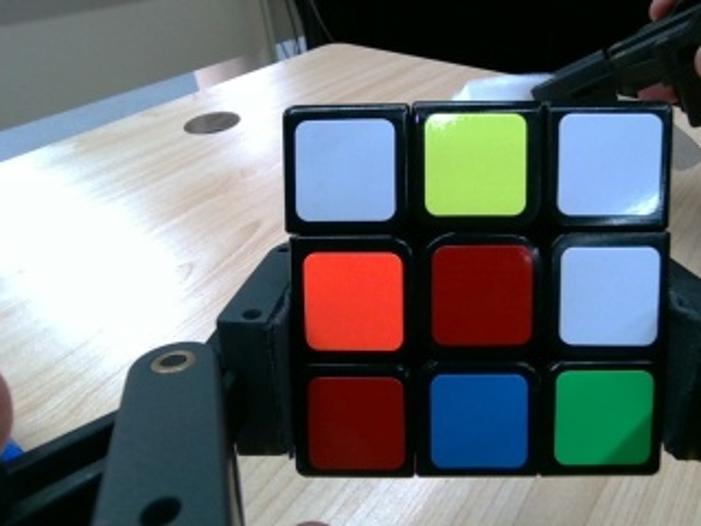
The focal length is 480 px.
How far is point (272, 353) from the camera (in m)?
0.070
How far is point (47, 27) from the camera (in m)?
1.239
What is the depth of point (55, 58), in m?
1.277
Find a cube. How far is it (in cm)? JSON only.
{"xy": [478, 290], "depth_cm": 7.5}
